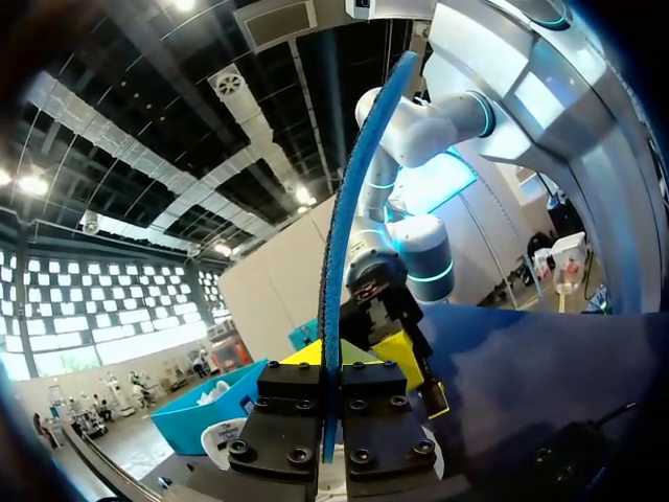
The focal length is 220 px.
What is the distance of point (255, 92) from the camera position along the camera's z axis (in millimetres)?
3560

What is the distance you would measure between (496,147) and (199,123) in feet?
17.420

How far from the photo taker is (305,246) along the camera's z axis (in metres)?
2.334

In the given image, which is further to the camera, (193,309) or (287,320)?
(193,309)

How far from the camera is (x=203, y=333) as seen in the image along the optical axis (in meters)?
6.365

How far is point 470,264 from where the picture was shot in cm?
200.8

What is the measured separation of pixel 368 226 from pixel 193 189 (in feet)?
19.244

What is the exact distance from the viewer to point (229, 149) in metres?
4.501

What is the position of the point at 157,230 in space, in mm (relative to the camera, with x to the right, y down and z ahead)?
(-5190, -762, 5013)

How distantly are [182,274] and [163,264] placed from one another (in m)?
0.860

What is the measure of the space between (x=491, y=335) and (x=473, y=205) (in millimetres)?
2196

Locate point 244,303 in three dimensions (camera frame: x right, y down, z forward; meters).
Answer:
(-1.098, 0.590, 2.553)

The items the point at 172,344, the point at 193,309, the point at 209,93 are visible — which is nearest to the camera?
the point at 209,93

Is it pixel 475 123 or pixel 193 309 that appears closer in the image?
pixel 475 123

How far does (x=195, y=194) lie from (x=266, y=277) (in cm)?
413.6

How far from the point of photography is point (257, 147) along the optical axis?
4.690m

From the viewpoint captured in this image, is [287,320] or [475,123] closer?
[475,123]

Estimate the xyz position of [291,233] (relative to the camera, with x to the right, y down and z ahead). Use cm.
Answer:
(-45.3, -24.7, 238.9)

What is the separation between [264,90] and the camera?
142.20 inches

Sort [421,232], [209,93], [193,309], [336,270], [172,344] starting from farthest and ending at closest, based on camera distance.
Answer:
[193,309]
[172,344]
[209,93]
[421,232]
[336,270]

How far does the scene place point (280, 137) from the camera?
4.968m

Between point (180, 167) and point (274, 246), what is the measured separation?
4056mm

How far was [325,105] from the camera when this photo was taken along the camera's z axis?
176.94 inches
